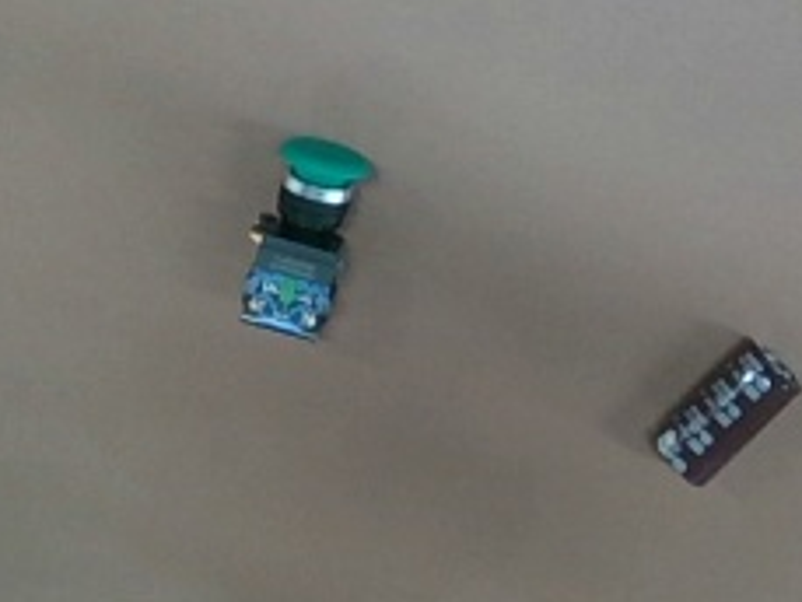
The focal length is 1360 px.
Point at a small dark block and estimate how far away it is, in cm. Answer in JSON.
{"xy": [726, 407], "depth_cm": 56.9}
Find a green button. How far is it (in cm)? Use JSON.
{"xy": [323, 162], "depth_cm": 55.4}
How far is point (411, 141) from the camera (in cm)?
57.9
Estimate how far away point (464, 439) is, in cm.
60.1
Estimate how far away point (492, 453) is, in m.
0.602
